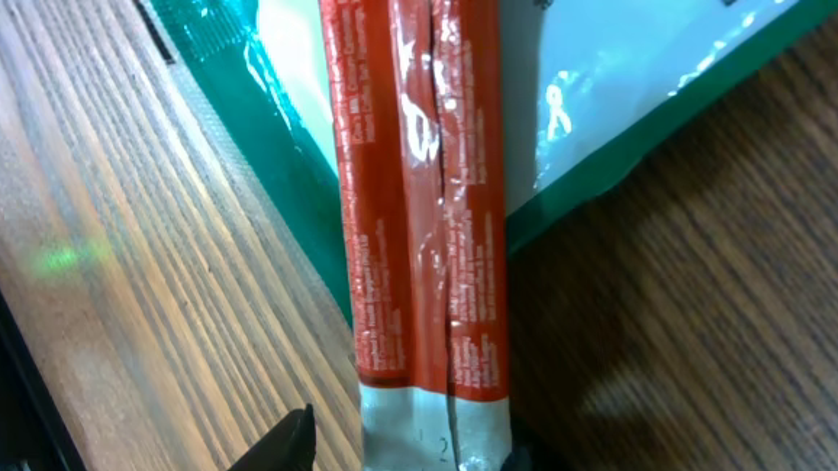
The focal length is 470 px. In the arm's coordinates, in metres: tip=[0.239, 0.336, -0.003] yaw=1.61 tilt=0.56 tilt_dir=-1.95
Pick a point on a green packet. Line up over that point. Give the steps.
Green packet: pixel (621, 64)
Going straight down, the gripper lands at: (404, 432)
Error right in the image ≈ 0.035 m
Error up in the image ≈ 0.066 m
Image right, in the arm's axes = (cos(yaw), sin(yaw)) = (cos(1.61), sin(1.61)) = (-0.039, 0.999)
Image up, in the arm's axes = (-sin(yaw), cos(yaw)) = (-0.999, -0.039)
Move = error right × image right + error up × image up = 0.035 × (-0.039, 0.999) + 0.066 × (-0.999, -0.039) = (-0.067, 0.032) m
Goal = tip + move = (0.239, 0.336) + (-0.067, 0.032) = (0.172, 0.368) m
Distance to move = √((-0.067)² + 0.032²) = 0.074 m
Lined up before the move (within 0.02 m)? 0.074 ≥ 0.02, so no
